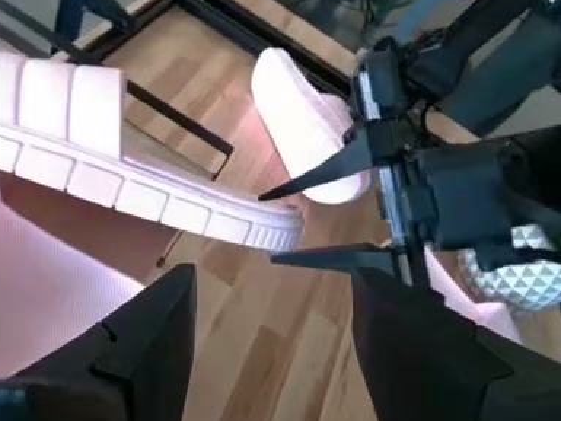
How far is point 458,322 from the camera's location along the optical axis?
79 mm

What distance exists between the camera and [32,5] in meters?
1.76

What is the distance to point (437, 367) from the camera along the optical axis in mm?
72

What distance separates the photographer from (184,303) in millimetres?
84

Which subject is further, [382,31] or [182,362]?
[382,31]

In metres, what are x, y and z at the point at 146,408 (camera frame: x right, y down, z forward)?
(-0.018, 0.027, 0.063)

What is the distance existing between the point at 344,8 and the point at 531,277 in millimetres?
2460

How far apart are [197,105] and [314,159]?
16.8 centimetres

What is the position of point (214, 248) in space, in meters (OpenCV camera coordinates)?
(-0.070, 0.040, 0.496)

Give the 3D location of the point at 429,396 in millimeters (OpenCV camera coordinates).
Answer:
(22, 29, 74)

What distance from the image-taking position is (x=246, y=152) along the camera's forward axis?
59.9 cm

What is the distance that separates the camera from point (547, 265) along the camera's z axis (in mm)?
576

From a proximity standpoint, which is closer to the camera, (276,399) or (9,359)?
(9,359)

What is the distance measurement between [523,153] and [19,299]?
0.984ft

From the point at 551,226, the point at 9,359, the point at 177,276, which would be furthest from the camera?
the point at 551,226

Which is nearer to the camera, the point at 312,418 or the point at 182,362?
the point at 182,362

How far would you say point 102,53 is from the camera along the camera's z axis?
0.56 metres

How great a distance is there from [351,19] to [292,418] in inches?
102.28

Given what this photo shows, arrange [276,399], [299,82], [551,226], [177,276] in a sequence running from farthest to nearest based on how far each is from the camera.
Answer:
[299,82]
[276,399]
[551,226]
[177,276]

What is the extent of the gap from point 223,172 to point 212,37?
0.26m

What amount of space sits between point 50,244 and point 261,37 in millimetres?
599

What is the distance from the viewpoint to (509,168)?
0.985 ft

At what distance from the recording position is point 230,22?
0.72m
